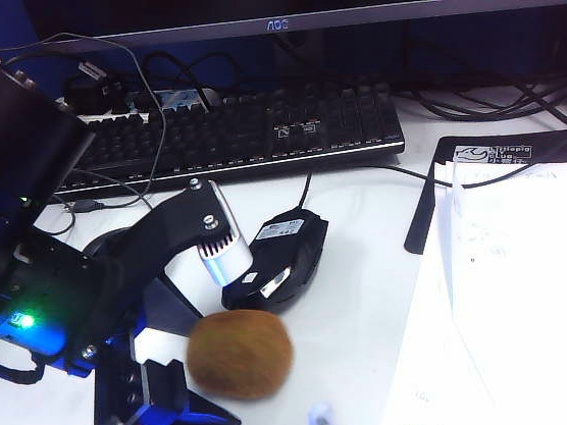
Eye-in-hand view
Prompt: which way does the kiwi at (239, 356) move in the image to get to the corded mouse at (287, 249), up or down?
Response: up

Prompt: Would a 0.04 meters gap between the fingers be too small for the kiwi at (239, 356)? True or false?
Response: True

